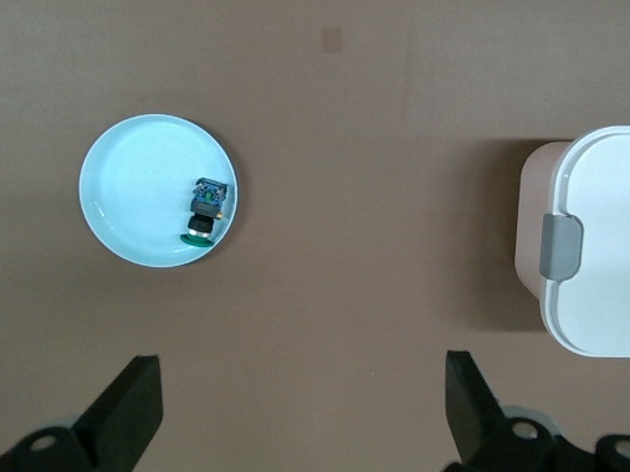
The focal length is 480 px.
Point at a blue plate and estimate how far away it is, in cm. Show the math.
Pixel: (143, 167)
Edges: (80, 190), (236, 190)
Size in pixels = 236 - 80 = 156 px
Physical size: about 18.5 cm
Distance = focal length * physical size / size in pixels = 480 * 18.5 / 156 = 56.9 cm
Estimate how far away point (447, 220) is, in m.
0.619
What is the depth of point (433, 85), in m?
0.595
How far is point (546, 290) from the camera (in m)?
0.480
